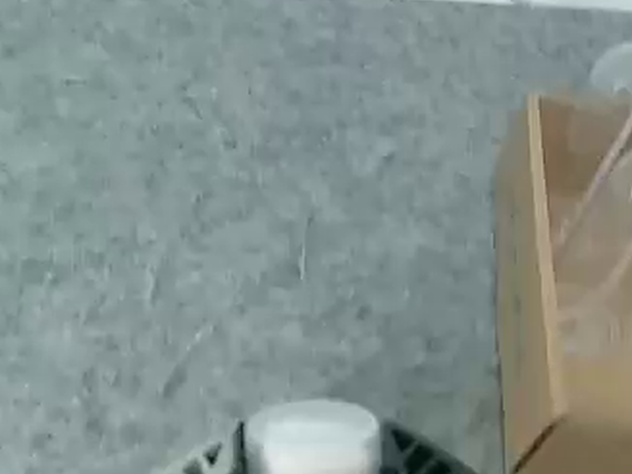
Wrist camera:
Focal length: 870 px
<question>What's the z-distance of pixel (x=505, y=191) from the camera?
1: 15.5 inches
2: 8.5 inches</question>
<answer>1</answer>
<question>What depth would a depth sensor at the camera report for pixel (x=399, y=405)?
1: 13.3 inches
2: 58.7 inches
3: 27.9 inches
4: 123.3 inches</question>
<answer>1</answer>
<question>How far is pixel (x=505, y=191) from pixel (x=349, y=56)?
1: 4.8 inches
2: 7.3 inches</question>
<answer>1</answer>
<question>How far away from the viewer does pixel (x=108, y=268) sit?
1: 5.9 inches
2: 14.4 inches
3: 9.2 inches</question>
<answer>2</answer>
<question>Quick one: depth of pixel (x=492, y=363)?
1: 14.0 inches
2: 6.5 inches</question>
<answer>1</answer>
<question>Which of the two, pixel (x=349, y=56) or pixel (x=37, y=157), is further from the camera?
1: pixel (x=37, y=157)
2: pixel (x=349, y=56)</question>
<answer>2</answer>
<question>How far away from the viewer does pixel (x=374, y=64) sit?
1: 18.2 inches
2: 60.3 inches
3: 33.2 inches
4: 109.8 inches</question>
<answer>1</answer>
